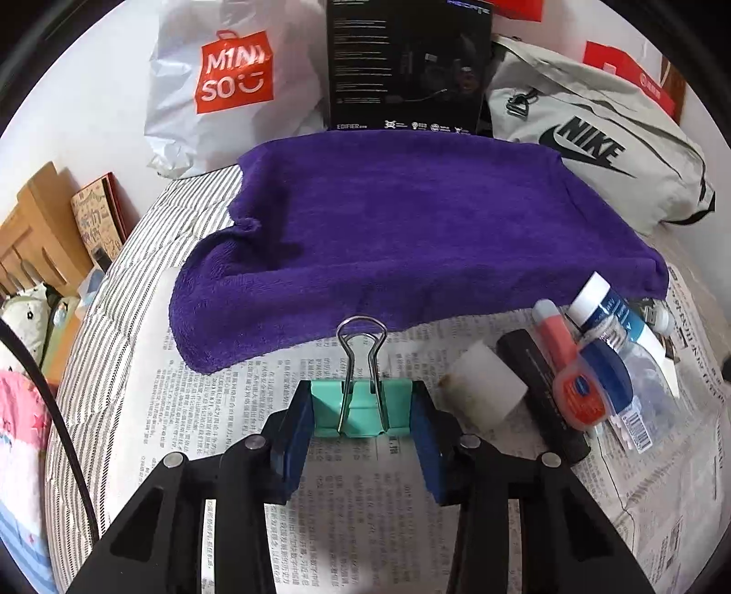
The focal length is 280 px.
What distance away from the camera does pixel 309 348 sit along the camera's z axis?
5.59 inches

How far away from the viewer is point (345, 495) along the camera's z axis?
0.099 meters

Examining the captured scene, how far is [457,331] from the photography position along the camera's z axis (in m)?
0.147

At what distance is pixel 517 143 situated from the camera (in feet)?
0.833

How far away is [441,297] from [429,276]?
15mm

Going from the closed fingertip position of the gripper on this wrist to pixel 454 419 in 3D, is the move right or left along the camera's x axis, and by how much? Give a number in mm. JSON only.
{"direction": "right", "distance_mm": 32}

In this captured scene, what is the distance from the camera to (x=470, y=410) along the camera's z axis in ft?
0.352

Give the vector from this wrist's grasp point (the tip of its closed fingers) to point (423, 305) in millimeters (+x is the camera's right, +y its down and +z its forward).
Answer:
(30, -40, 5)

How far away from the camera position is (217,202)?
241 mm

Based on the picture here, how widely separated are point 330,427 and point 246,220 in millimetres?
119

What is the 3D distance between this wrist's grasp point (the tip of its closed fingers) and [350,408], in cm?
2.0

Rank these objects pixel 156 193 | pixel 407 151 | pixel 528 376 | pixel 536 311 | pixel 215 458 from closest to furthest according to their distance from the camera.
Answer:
1. pixel 215 458
2. pixel 528 376
3. pixel 536 311
4. pixel 407 151
5. pixel 156 193

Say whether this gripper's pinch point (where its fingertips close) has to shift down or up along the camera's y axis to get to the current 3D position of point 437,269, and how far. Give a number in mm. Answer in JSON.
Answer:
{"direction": "up", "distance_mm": 57}

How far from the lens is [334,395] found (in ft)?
0.366

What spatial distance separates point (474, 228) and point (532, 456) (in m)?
0.161

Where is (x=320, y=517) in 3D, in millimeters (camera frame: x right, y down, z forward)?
(-17, 82, 93)

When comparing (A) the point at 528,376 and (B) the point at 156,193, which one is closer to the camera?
(A) the point at 528,376

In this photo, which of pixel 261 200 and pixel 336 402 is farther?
pixel 261 200

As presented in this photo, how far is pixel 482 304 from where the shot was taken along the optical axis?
0.468 ft

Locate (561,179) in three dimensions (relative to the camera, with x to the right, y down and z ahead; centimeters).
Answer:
(22.9, -15.8, 23.2)

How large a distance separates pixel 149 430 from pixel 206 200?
231 mm

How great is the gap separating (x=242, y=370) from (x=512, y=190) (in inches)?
11.26

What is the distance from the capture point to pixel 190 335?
0.396 feet

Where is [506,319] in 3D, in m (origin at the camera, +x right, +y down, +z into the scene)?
(0.086, 0.001, 0.151)

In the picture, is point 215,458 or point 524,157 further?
point 524,157

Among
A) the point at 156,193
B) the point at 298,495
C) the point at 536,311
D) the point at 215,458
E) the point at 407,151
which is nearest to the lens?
the point at 215,458

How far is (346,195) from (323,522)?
0.226 m
